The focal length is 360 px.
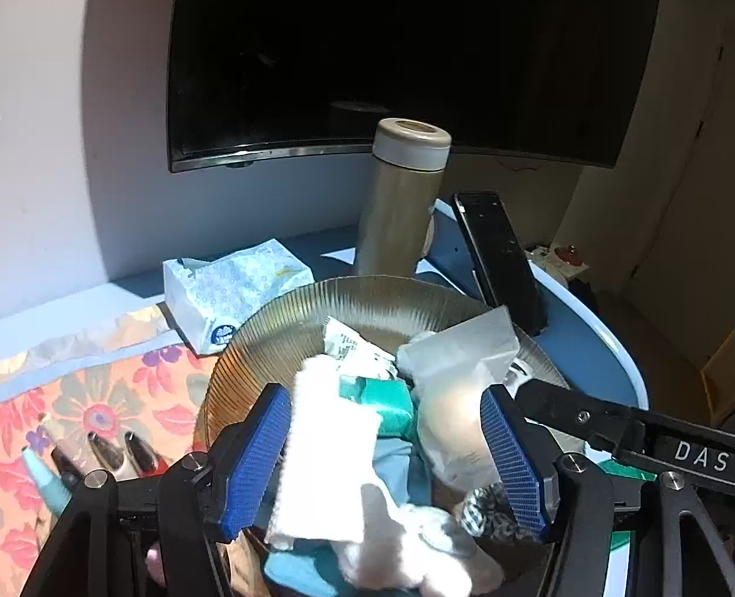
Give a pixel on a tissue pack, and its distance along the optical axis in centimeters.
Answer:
[233,297], 29.9 centimeters

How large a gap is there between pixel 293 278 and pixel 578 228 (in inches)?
39.13

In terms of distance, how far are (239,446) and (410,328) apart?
264mm

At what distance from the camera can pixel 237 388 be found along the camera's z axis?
0.798ft

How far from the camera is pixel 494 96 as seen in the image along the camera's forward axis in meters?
0.389

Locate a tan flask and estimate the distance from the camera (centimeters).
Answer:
[404,197], 31.5 centimeters

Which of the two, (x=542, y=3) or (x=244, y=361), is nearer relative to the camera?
(x=244, y=361)

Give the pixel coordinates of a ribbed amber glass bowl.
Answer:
(327, 297)

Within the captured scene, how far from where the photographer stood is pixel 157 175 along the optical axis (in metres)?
0.324

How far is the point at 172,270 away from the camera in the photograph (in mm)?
292

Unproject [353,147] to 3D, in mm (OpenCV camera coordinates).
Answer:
(-14, -148, 335)

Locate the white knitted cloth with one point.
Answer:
(327, 468)

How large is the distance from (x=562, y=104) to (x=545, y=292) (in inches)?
13.96

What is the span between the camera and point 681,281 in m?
1.559

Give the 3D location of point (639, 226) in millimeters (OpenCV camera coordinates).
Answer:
(1364, -363, 1425)

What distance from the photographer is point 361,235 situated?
364 millimetres

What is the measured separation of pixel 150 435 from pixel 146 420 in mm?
14

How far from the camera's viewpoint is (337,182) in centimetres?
46.8

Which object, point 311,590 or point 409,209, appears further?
point 409,209

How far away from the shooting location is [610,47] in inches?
17.64

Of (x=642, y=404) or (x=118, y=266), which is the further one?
(x=118, y=266)
